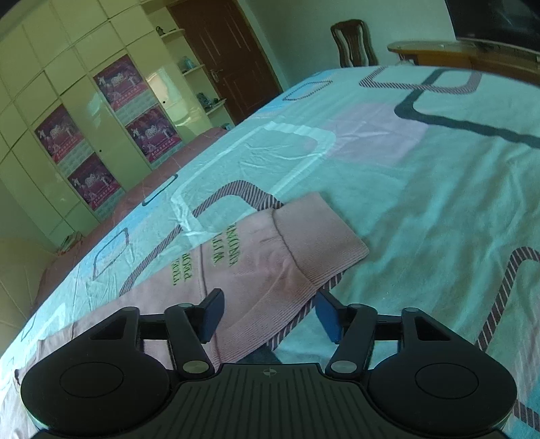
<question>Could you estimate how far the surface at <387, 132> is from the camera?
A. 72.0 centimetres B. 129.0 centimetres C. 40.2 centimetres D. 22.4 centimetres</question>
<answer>D</answer>
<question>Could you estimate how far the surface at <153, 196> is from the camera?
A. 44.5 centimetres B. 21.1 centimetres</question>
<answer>A</answer>
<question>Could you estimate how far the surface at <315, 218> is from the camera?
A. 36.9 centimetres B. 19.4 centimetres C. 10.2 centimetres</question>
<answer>B</answer>
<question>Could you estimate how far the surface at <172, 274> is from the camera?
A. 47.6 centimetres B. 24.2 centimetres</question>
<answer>B</answer>
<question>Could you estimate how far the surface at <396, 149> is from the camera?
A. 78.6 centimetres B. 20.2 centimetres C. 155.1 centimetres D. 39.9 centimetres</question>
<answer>B</answer>
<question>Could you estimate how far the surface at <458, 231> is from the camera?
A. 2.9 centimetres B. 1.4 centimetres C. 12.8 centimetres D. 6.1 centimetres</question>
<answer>C</answer>
